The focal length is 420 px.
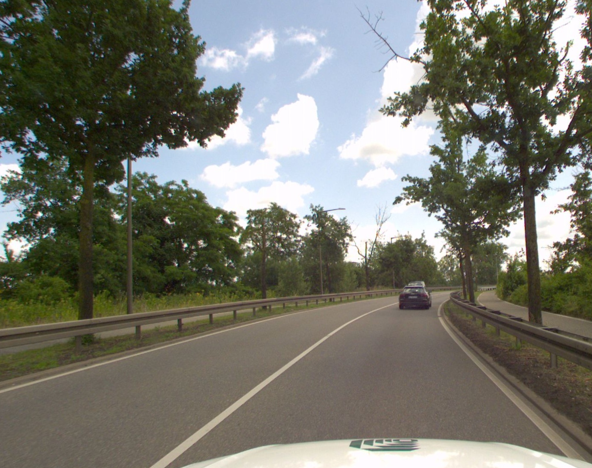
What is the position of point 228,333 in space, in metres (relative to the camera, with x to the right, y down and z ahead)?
(-1.97, 3.04, 13.27)

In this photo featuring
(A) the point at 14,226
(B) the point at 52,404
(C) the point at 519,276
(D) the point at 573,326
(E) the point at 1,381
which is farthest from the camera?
(A) the point at 14,226

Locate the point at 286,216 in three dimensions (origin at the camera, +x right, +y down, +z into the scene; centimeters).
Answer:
(-75, -231, 6031)

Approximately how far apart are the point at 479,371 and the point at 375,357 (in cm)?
222

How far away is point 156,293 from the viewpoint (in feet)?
119

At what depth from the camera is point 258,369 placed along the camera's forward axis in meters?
7.54

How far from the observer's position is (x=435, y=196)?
64.0 ft

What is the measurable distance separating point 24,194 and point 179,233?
11.5m

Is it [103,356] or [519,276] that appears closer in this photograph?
[103,356]

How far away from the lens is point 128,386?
660 centimetres

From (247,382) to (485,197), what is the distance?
6.91m

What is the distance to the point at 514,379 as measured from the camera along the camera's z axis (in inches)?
216

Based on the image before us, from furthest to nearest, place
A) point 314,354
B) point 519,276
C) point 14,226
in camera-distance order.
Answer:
point 14,226
point 519,276
point 314,354

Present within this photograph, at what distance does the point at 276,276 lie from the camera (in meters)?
49.5

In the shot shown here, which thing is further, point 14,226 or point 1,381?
point 14,226

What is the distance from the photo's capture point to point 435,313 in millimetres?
19490

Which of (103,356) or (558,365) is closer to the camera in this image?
(558,365)

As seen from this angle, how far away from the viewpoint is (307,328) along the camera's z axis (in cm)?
1402

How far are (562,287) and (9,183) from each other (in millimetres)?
31800

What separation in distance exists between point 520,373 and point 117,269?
29.1m

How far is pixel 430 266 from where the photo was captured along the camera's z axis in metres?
73.6

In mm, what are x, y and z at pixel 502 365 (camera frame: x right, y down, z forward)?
(3562, 2214, 6503)

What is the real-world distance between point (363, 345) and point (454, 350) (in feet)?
7.25
